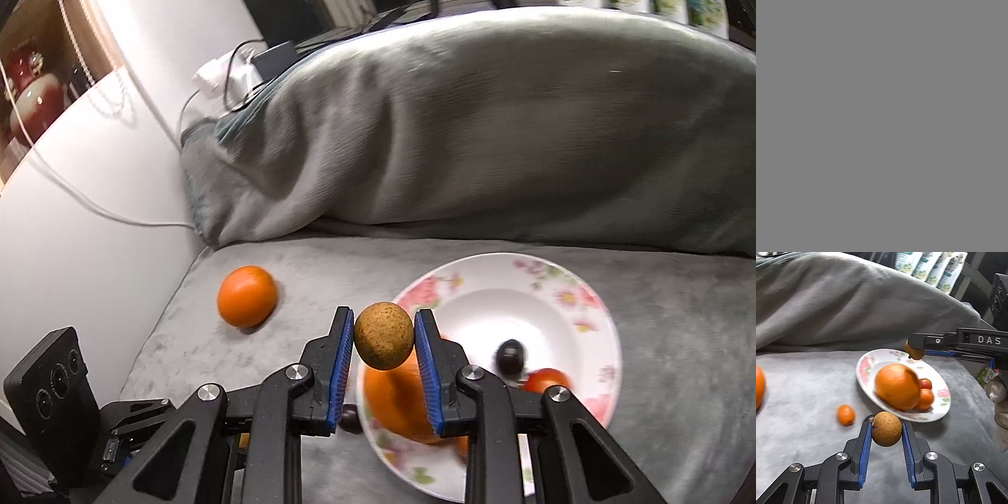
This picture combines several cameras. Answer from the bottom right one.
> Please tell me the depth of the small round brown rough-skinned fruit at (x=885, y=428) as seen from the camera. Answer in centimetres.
12.2 centimetres
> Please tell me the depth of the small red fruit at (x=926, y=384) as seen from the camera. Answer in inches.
11.3 inches
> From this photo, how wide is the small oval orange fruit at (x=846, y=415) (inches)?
1.0 inches
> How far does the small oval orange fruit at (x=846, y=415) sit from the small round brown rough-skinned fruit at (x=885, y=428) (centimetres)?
8.9 centimetres
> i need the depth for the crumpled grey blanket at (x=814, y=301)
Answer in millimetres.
215 millimetres
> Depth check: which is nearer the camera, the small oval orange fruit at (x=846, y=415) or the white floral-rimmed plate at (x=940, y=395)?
the small oval orange fruit
